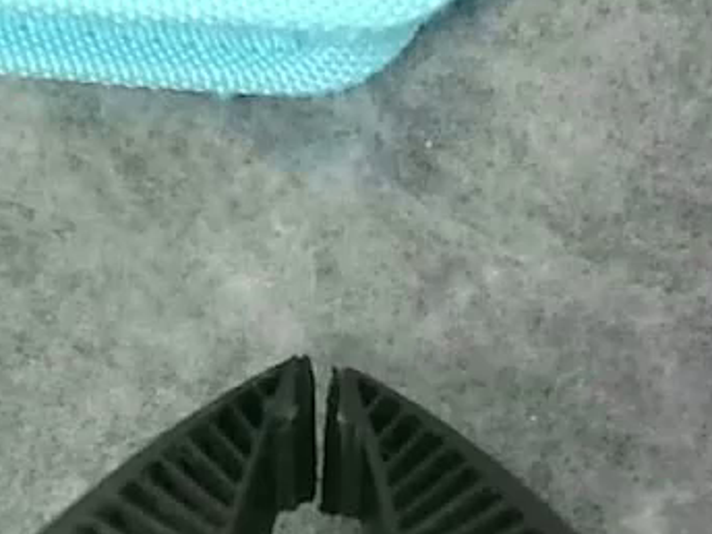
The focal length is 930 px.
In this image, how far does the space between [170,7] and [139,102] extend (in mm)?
27

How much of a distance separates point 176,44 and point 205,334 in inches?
1.63

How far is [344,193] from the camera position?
139mm

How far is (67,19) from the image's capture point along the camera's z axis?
121mm

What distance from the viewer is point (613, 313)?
0.14 m

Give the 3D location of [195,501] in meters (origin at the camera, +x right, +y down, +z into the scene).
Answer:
(-0.017, 0.025, 0.103)

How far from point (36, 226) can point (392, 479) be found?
0.216 ft

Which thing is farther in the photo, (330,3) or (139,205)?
(139,205)

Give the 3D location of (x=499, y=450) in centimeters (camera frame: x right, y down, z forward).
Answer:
(2.1, 2.7, 13.8)

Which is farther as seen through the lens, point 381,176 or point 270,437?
point 381,176

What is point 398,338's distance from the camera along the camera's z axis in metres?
0.14

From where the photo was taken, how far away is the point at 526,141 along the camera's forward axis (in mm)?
141

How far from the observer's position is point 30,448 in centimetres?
13.6

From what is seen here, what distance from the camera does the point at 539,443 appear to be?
0.14m

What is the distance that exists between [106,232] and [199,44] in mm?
32

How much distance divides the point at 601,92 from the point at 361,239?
0.04 meters

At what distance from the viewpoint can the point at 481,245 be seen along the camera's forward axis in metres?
0.14

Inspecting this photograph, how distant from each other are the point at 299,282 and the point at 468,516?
0.05 meters

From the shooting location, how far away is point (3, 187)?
138mm

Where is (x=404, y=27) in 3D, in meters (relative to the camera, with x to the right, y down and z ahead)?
(0.007, -0.033, 0.129)
